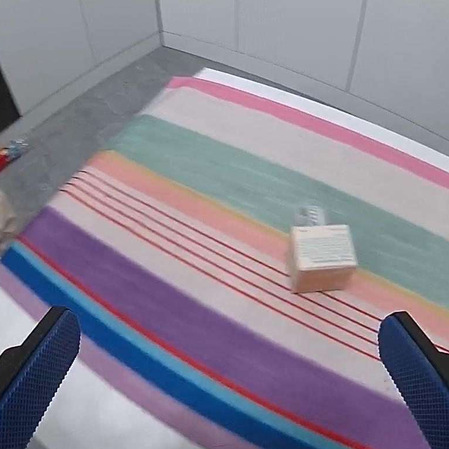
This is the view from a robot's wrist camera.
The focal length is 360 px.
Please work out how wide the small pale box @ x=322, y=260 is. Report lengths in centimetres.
6 centimeters.

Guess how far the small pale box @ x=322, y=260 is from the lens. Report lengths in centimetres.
29 centimeters.

